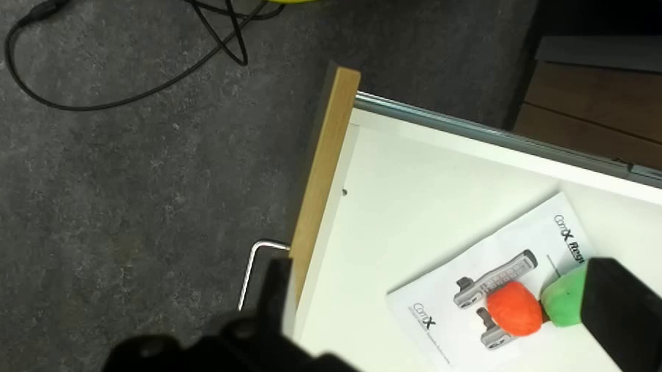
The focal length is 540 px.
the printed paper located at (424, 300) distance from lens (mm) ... 560
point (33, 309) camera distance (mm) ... 1378
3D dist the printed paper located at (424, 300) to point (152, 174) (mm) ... 896
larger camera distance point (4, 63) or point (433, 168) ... point (4, 63)
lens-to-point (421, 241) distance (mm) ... 546
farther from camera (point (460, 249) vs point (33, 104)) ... point (33, 104)
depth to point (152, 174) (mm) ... 1274
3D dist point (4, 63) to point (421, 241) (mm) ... 1101
